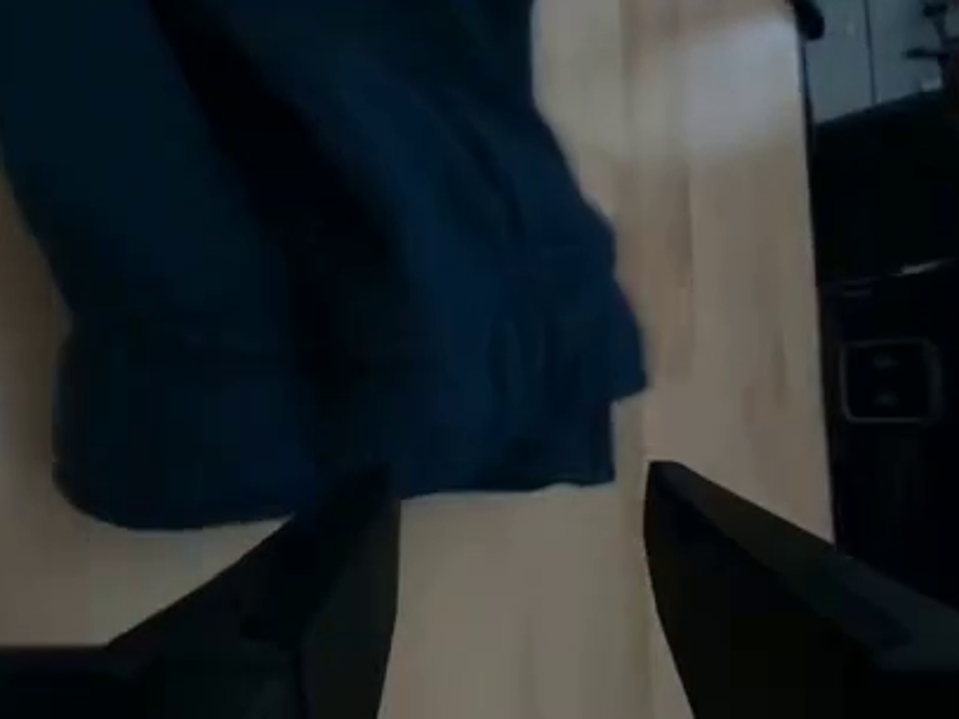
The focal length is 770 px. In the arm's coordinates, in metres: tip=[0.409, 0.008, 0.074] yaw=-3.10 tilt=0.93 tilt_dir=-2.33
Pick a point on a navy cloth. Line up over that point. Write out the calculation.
Navy cloth: pixel (316, 227)
Going straight down, the gripper lands at: (267, 518)
Error right in the image ≈ -0.002 m
Error up in the image ≈ 0.061 m
Image right, in the arm's axes = (cos(yaw), sin(yaw)) = (cos(-3.10), sin(-3.10)) = (-0.999, -0.042)
Image up, in the arm's axes = (-sin(yaw), cos(yaw)) = (0.042, -0.999)
Move = error right · image right + error up · image up = -0.002 · (-0.999, -0.042) + 0.061 · (0.042, -0.999) = (0.005, -0.061) m
Goal = tip + move = (0.409, 0.008) + (0.005, -0.061) = (0.414, -0.053) m
Distance to move = √(0.005² + (-0.061)²) = 0.061 m
Lined up to begin with (within 0.02 m)? 0.061 ≥ 0.02, so no
